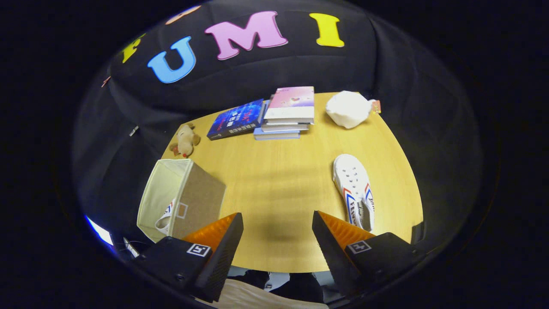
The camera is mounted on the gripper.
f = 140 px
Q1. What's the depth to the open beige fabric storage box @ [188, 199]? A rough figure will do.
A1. 27cm

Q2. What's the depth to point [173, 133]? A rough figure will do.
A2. 93cm

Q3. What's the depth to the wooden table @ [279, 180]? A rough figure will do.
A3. 40cm

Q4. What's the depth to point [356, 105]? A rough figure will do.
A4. 38cm

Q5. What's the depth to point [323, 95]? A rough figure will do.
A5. 65cm

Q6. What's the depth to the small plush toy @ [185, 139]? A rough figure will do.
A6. 57cm

